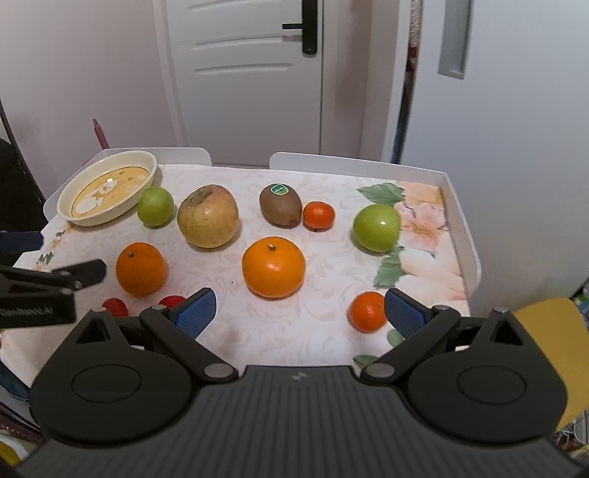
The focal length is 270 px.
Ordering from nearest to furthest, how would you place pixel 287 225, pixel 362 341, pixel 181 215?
pixel 362 341, pixel 181 215, pixel 287 225

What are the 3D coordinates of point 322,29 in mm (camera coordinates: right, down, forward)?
(102, -833, 926)

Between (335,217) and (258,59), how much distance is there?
1.054 meters

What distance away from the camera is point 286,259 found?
0.247 m

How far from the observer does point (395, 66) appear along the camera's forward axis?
0.345 metres

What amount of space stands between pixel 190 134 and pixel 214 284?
1361 millimetres

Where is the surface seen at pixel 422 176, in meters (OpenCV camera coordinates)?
(0.190, -0.080, 0.382)

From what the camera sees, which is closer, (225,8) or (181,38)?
(225,8)

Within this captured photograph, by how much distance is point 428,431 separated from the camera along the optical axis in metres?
0.036

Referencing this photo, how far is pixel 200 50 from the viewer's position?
1.057m

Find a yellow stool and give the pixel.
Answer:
(548, 320)

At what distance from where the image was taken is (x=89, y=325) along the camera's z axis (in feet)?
0.223

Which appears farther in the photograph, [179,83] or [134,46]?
[179,83]

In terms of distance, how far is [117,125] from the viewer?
3.116 ft

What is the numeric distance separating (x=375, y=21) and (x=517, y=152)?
55.8 centimetres

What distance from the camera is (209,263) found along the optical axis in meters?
0.298

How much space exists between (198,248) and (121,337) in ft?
0.852

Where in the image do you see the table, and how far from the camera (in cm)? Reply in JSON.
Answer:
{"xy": [459, 235], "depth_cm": 29.6}

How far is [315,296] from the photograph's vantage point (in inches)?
10.60
